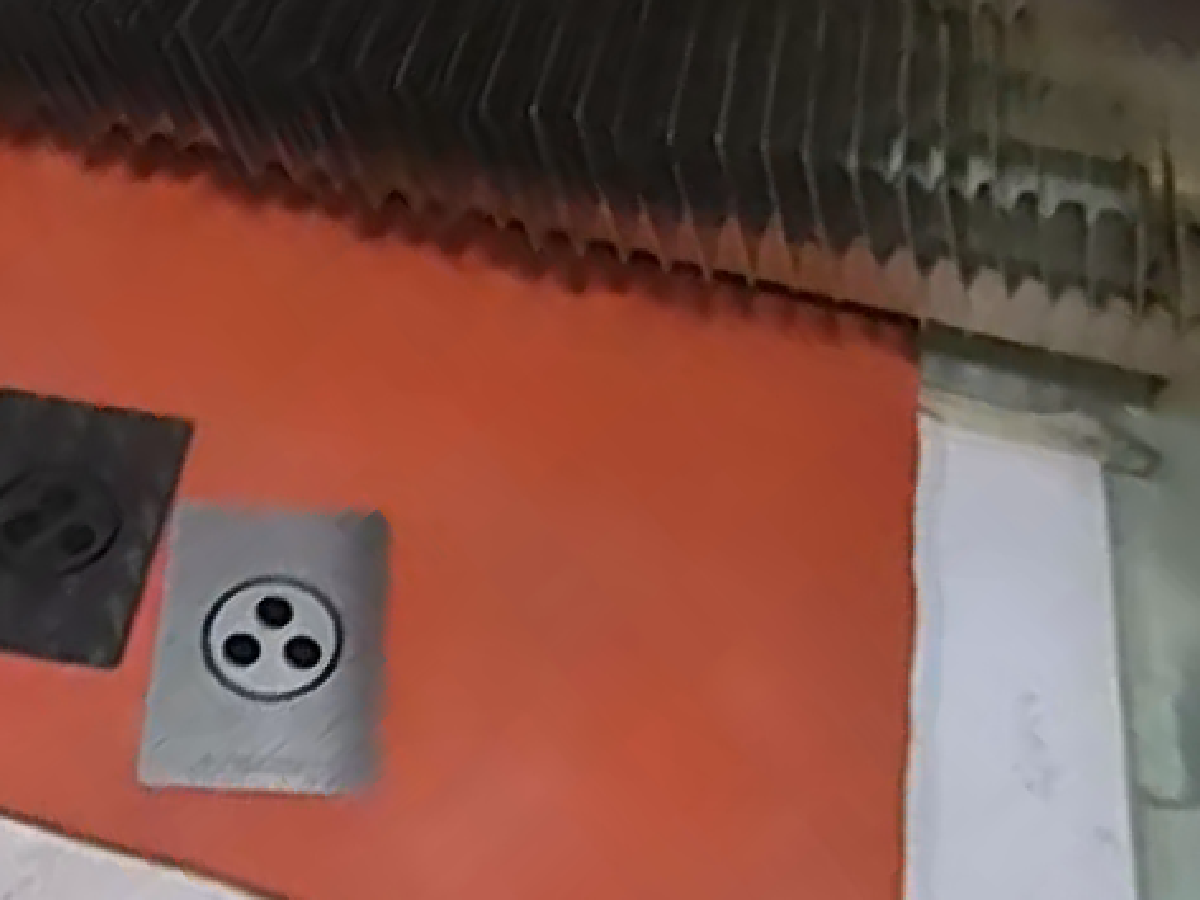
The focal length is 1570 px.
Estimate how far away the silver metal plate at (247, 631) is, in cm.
42.7
